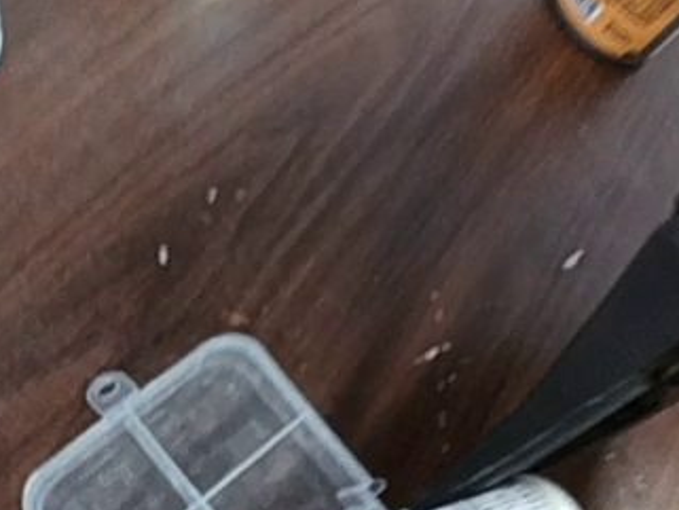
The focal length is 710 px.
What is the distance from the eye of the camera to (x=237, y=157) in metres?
0.196

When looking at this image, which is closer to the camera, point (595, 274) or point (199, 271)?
point (199, 271)

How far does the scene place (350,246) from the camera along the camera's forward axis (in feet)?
0.640

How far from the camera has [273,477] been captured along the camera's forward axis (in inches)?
6.42

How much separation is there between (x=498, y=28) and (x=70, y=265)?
6.70 inches

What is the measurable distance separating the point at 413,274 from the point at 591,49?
131 mm

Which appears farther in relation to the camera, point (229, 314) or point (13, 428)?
point (229, 314)

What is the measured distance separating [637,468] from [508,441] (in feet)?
0.298

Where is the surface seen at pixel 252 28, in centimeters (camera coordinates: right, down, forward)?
(-2.8, -7.1, 21.6)

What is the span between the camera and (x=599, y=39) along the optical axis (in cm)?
25.3

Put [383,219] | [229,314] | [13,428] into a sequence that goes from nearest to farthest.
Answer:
[13,428] → [229,314] → [383,219]

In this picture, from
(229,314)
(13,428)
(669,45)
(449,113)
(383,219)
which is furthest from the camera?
(669,45)

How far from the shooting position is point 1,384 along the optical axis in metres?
0.154

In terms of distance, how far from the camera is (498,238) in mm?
211

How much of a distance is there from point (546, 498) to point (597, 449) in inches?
3.09

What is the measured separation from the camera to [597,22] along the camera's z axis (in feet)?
0.816

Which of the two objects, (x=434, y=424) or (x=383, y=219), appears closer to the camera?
(x=434, y=424)

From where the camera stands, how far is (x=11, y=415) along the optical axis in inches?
5.98

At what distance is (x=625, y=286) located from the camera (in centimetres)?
12.1

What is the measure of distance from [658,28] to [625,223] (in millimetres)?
79

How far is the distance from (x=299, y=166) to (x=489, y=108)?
72 mm

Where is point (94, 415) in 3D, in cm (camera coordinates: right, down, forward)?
(-5.8, 3.6, 15.8)

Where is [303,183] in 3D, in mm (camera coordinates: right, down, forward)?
(-10, -20, 199)
